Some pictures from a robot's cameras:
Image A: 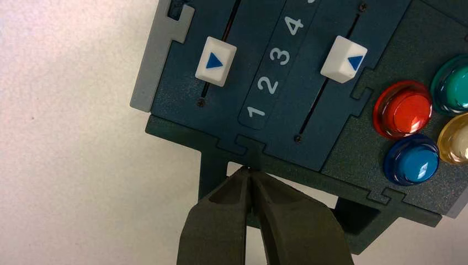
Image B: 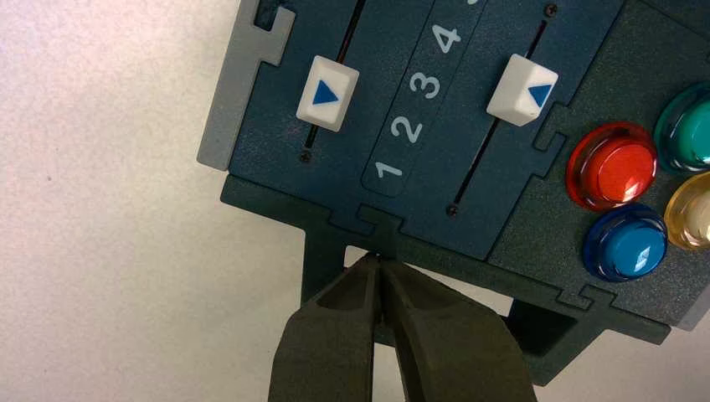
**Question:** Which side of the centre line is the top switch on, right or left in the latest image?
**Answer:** Right

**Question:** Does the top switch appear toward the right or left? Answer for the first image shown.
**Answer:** Right

